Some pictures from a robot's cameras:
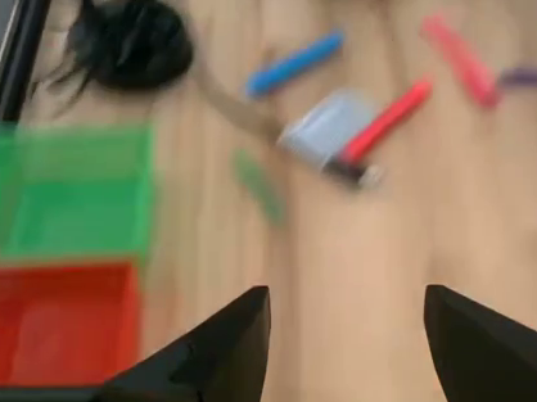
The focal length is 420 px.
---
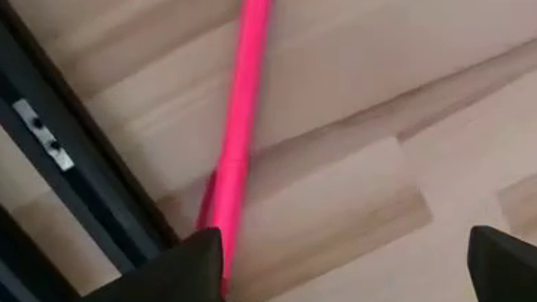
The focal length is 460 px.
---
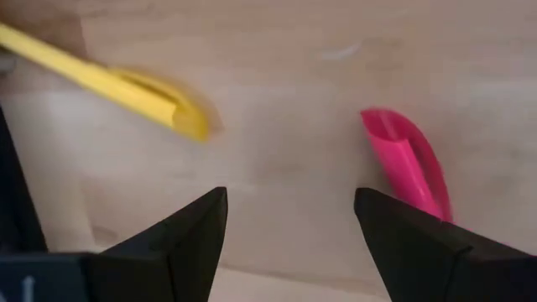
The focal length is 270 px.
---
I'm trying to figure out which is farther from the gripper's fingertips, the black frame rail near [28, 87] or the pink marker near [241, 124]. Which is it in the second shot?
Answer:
black frame rail
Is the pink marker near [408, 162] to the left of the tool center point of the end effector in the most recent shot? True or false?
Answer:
False.
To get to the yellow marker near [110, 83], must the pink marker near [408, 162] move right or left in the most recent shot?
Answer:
left
